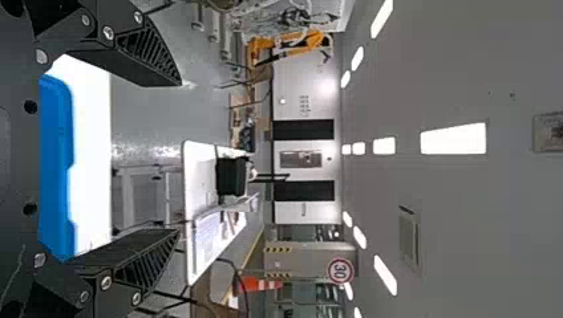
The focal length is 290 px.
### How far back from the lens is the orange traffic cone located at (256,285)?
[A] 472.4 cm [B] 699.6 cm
A

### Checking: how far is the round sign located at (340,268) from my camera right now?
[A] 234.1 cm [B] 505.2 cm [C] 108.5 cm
B

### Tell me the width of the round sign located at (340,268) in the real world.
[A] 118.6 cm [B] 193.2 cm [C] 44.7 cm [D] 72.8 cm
C

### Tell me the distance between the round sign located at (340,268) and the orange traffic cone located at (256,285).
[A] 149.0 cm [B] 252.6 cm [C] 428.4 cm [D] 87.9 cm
A

